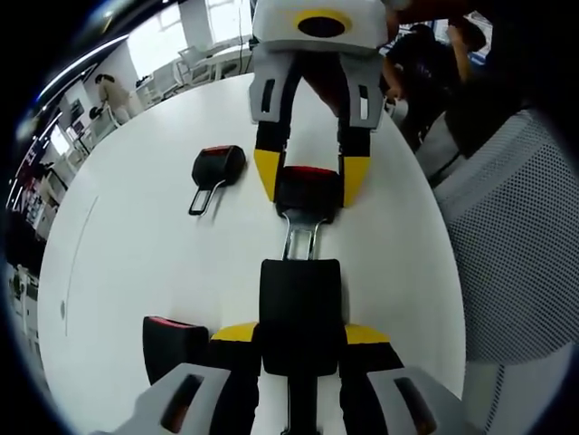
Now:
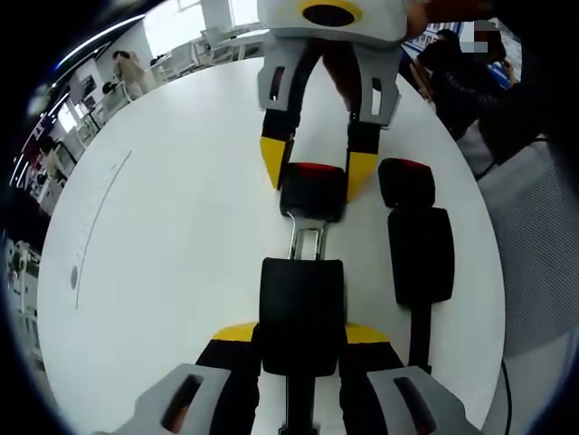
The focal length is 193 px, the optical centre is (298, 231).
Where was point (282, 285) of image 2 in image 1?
moved
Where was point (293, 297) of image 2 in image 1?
moved
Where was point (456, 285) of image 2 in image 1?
hidden
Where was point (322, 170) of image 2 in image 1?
moved
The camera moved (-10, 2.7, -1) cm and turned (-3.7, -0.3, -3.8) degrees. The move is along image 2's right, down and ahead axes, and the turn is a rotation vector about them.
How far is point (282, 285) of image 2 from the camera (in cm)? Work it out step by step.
Match in image 1: it moved, so can't triangulate
Estimated depth ~ 10.9 cm
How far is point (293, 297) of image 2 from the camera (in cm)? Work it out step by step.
Match in image 1: it moved, so can't triangulate
Estimated depth ~ 10.5 cm
